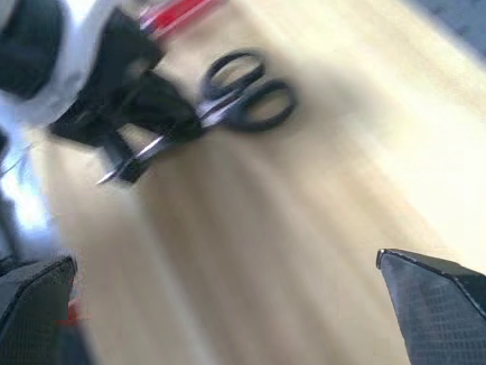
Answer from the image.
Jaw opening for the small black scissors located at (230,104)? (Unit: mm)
57 mm
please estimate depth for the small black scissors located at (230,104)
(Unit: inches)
10.9 in
